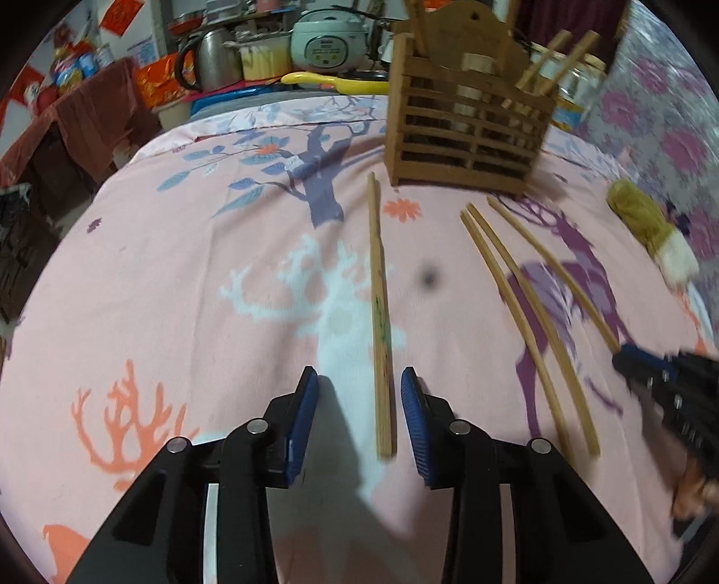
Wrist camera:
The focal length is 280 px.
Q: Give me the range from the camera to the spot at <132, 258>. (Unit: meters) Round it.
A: 0.16 m
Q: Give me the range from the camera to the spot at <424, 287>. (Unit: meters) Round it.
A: 0.16 m
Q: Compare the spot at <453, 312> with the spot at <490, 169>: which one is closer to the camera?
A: the spot at <453, 312>
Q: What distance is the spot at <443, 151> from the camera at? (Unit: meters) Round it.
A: 0.20 m
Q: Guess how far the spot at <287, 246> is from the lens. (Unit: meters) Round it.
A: 0.17 m
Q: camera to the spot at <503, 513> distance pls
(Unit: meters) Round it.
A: 0.09 m
